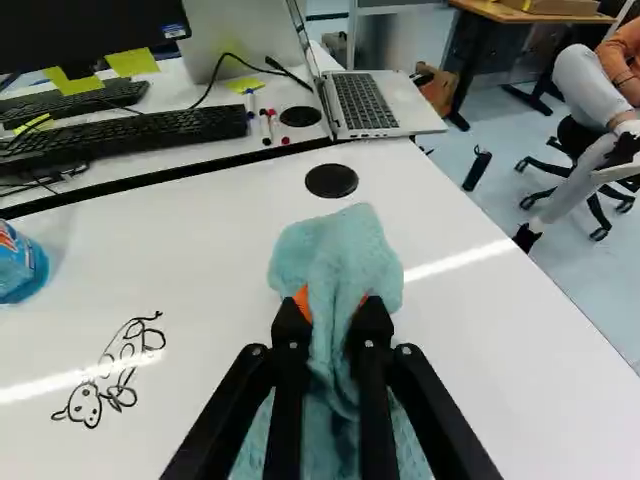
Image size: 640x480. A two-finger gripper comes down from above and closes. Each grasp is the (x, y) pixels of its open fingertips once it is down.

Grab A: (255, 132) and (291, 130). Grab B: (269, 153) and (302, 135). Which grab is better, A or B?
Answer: A

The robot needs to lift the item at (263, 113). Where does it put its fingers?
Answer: [[257, 133], [288, 129]]

